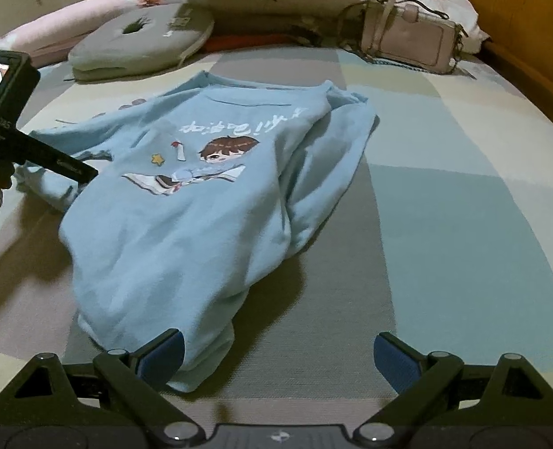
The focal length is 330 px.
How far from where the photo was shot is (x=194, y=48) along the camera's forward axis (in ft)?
2.018

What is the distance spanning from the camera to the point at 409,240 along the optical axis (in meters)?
0.269

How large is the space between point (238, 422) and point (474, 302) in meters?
0.196

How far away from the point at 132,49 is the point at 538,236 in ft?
2.393

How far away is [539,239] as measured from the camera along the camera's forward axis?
0.266 meters

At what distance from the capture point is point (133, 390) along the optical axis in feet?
0.213

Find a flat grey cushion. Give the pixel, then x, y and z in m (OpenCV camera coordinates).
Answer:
(141, 42), at (-0.275, -0.380, 0.569)

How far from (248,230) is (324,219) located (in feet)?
0.344

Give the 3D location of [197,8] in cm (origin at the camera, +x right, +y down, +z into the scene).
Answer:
(-19.1, -53.6, 67.4)

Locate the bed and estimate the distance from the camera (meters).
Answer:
(446, 140), 0.396 meters

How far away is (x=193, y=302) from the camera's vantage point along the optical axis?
17.6 cm

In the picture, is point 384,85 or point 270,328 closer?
point 270,328

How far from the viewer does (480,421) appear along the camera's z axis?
0.162ft

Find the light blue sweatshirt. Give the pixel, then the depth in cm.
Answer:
(185, 219), 21.6 cm

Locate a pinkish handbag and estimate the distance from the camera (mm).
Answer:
(411, 42), 607 mm

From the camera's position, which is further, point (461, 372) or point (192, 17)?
point (192, 17)

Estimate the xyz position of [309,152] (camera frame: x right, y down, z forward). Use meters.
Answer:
(0.031, -0.068, 0.308)

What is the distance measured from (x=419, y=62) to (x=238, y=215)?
641mm

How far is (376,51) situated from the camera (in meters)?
0.648

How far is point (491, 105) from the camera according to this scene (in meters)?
0.518

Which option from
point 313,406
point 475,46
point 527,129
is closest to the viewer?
point 313,406
